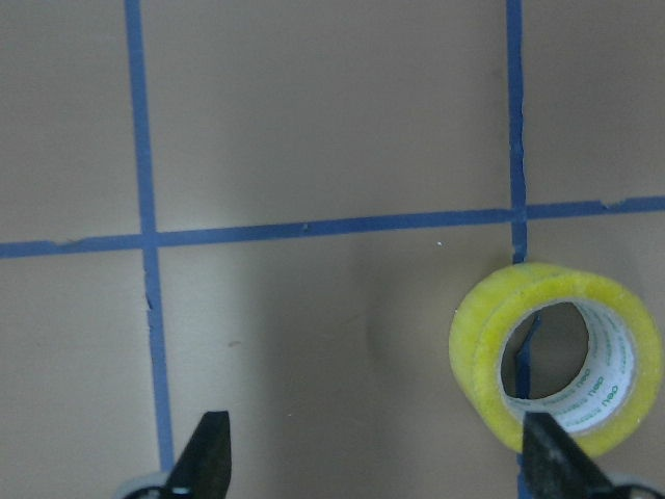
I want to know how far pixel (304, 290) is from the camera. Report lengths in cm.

27.5 cm.

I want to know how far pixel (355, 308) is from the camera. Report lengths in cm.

27.6 cm.

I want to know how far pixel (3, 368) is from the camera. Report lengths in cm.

27.9 cm.

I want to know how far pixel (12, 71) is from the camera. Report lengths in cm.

26.1 cm.

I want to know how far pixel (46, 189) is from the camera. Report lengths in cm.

26.8 cm.

